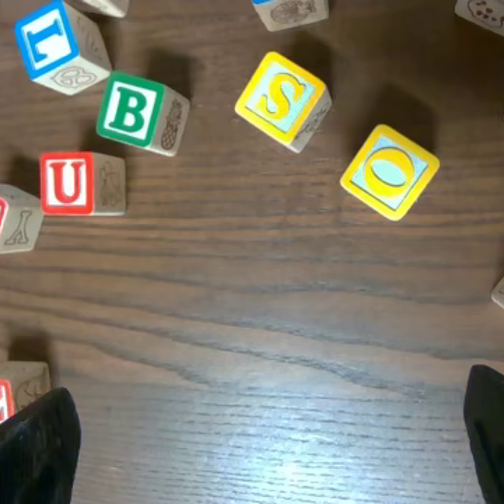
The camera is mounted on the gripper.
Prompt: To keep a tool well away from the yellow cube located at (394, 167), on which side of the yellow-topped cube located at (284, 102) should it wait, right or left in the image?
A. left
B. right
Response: A

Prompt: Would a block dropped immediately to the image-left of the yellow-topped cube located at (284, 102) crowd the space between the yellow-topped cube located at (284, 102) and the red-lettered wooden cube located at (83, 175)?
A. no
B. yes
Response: B

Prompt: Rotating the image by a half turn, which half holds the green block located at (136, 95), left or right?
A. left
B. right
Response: B

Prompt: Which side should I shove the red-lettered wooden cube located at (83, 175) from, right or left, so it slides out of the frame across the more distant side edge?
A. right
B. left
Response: B

